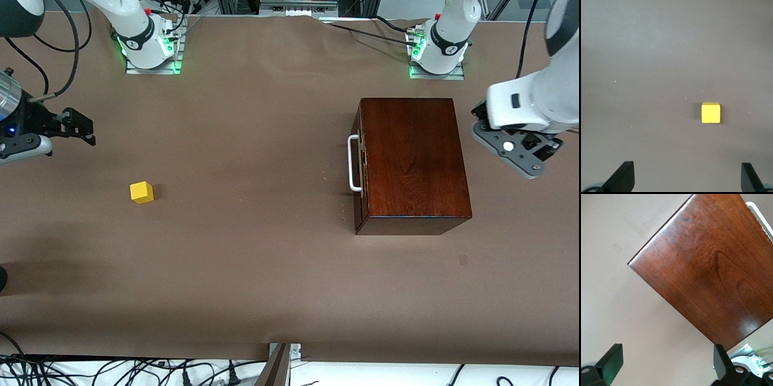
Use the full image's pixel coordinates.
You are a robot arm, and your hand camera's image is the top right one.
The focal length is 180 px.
The distance from the fingertips to the block at 711,113 is 33.3 cm.
